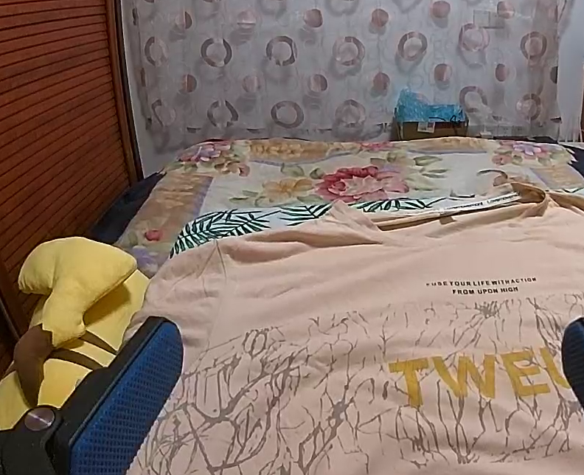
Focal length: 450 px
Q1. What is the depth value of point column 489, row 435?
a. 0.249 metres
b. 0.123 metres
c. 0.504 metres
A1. a

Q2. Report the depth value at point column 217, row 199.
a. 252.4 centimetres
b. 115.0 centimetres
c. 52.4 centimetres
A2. b

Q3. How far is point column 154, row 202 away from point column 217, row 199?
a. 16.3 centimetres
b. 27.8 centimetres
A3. a

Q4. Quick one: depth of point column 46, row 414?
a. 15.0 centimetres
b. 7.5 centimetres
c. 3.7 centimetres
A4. b

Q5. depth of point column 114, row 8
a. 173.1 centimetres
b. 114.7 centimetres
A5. b

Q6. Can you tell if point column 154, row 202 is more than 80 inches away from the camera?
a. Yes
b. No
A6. b

